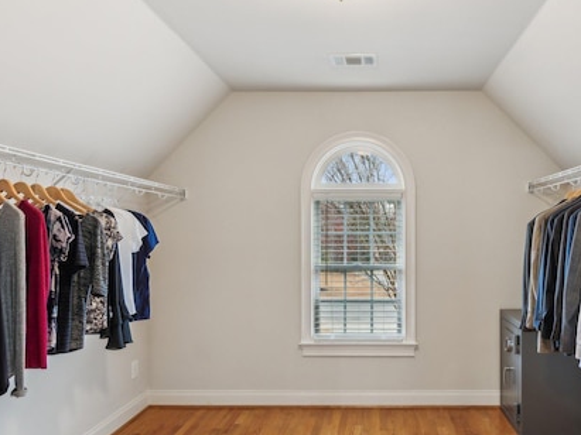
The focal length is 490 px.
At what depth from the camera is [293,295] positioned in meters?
3.91

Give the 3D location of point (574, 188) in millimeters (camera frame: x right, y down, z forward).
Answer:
(2170, -225, 3528)

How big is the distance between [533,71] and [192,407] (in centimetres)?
347

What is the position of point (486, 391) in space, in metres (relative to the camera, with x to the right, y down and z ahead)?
(1.55, 1.38, 3.65)

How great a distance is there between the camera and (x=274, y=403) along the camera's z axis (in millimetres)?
3875

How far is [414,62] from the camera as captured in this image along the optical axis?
3.23 meters

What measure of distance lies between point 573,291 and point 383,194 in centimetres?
187

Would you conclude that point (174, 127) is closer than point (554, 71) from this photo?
No

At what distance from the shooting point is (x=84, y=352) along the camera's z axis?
10.5 feet

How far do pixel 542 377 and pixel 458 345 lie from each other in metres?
0.75

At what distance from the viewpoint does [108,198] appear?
3577mm

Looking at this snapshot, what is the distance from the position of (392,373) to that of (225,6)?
112 inches

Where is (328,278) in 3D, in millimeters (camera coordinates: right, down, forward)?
(318, 503, 3958)

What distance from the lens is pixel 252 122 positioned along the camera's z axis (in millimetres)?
3995

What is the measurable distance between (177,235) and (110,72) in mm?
1593

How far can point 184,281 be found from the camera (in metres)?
4.02

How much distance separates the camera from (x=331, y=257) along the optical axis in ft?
13.0

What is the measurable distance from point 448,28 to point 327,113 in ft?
4.47

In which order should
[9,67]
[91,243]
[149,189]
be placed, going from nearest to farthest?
[9,67]
[91,243]
[149,189]

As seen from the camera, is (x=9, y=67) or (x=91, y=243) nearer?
(x=9, y=67)

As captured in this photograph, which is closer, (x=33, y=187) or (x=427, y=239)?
(x=33, y=187)

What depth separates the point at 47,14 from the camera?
2.16 meters

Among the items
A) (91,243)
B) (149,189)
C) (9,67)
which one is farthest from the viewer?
(149,189)
